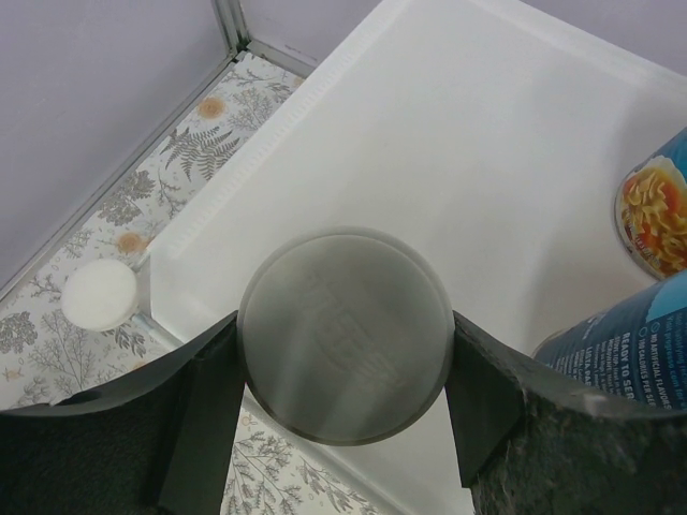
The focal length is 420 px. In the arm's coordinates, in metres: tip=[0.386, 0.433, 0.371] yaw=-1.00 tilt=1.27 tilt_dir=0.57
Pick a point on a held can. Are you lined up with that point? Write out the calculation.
Held can: pixel (344, 333)
Spot straight below the gripper: (345, 314)
Gap right in the picture ≈ 0.000 m
Gap up in the picture ≈ -0.011 m
Picture right, in the arm's axes = (cos(yaw), sin(yaw)) = (cos(-1.00), sin(-1.00)) = (0.540, -0.841)
Picture up, in the arm's axes = (-sin(yaw), cos(yaw)) = (0.841, 0.540)
Move = gap right · picture right + gap up · picture up = 0.000 · (0.540, -0.841) + (-0.011) · (0.841, 0.540) = (-0.009, -0.006) m
New position = tip + move = (0.386, 0.433) + (-0.009, -0.006) = (0.377, 0.427) m
Length of the move = √((-0.009)² + (-0.006)²) = 0.011 m
Lined up (within 0.02 m)? 0.011 < 0.02, so yes
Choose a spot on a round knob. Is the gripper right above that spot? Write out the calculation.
Round knob: pixel (99, 295)
Spot straight below the gripper: (345, 314)
Gap right in the picture ≈ -0.119 m
Gap up in the picture ≈ 0.023 m
Picture right, in the arm's axes = (cos(yaw), sin(yaw)) = (cos(-1.00), sin(-1.00)) = (0.540, -0.841)
Picture up, in the arm's axes = (-sin(yaw), cos(yaw)) = (0.841, 0.540)
Move = gap right · picture right + gap up · picture up = -0.119 · (0.540, -0.841) + 0.023 · (0.841, 0.540) = (-0.045, 0.112) m
New position = tip + move = (0.386, 0.433) + (-0.045, 0.112) = (0.341, 0.545) m
Length of the move = √((-0.045)² + 0.112²) = 0.121 m
Lined up (within 0.02 m)? 0.121 ≥ 0.02, so no
